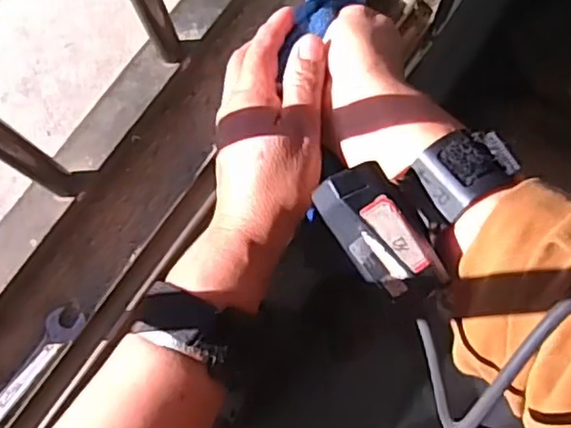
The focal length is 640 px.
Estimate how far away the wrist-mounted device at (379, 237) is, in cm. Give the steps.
Opposite edges: (336, 173), (422, 293)
Real size ≈ 6.8 cm
Size in pixels = √((422 − 336)² + (293 − 173)²) = 148 px
Distance = focal length × real size / size in pixels = 640 × 6.8 / 148 = 29.4 cm
